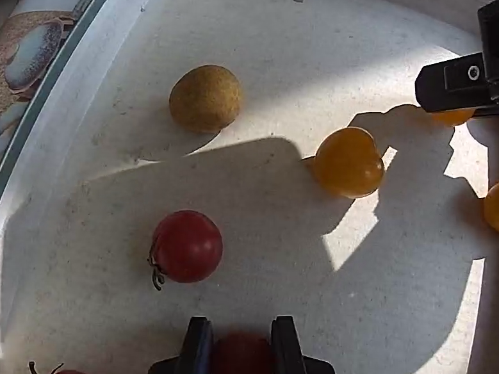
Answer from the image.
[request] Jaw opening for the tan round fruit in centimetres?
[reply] ~3 centimetres
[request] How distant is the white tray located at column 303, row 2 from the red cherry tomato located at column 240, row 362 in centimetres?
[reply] ~17 centimetres
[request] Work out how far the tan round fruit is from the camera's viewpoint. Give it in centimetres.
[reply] ~13 centimetres
